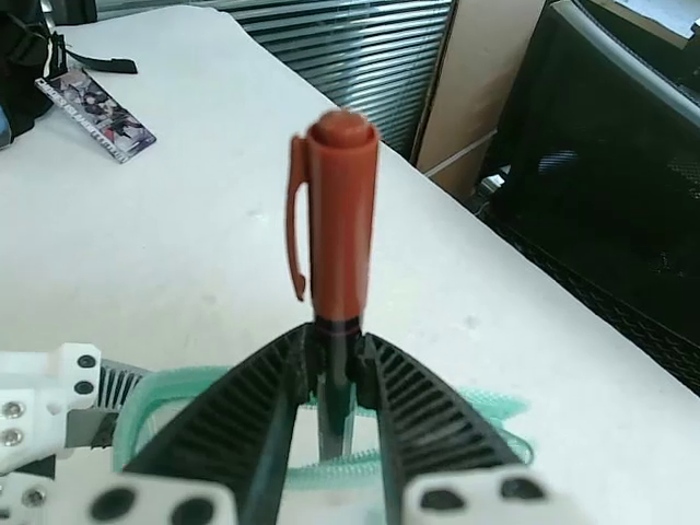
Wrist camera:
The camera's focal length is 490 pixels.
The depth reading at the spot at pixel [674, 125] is 0.45 m.
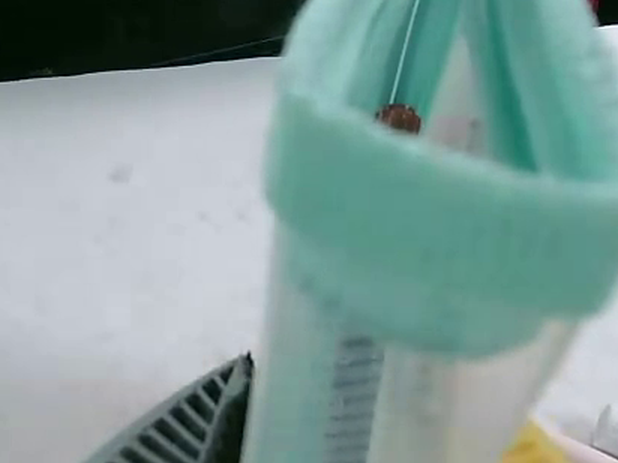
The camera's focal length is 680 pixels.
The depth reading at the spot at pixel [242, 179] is 0.41 m.
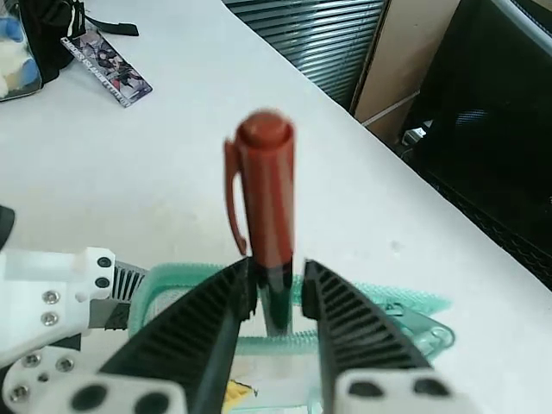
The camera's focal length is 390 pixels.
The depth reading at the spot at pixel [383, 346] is 0.09 m.
